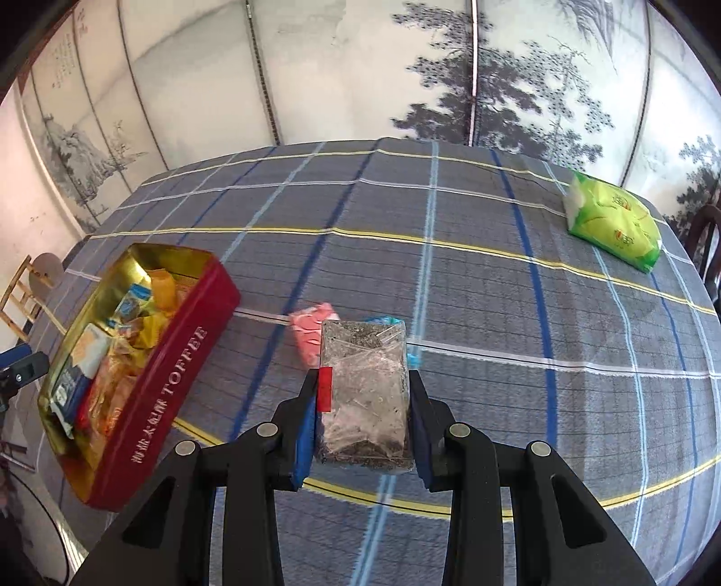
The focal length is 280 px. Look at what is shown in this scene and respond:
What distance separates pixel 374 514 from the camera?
0.125 m

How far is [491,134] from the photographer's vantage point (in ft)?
1.576

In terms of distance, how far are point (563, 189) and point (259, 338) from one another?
0.454 meters

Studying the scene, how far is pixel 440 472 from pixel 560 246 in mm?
282

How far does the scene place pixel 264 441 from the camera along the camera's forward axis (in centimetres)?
7.0

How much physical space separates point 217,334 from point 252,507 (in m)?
0.187

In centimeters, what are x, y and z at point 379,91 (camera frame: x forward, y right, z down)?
(47.2, 3.9, -46.8)

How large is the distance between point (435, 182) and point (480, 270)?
163 mm

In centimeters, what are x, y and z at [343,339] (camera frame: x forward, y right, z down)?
(11.4, -0.8, 1.4)

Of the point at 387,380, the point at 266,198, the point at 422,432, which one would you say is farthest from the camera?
the point at 266,198

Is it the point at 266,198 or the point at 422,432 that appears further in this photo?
the point at 266,198

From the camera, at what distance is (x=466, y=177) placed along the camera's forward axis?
330 mm

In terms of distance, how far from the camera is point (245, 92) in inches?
20.22

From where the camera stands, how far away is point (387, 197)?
0.308 m

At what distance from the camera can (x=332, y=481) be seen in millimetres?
139

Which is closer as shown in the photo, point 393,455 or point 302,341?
point 393,455

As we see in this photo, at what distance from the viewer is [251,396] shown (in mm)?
176
